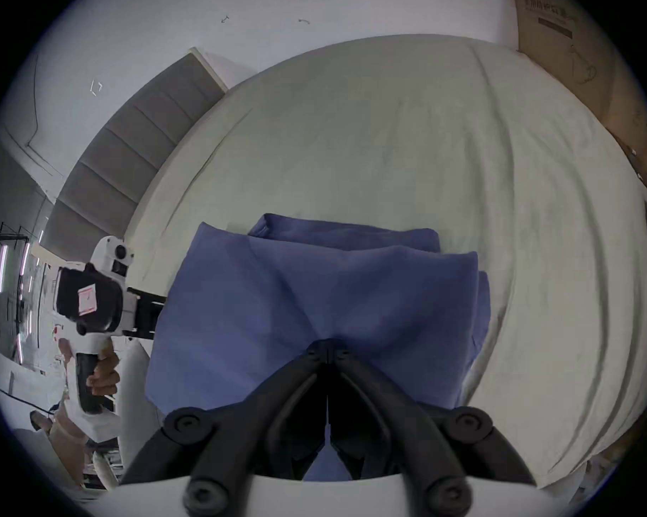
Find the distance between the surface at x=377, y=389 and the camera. 6.1cm
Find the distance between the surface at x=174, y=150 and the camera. 61.8cm
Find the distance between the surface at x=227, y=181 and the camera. 26.2cm
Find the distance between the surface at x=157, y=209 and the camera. 39.1cm
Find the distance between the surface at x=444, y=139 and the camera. 15.2cm
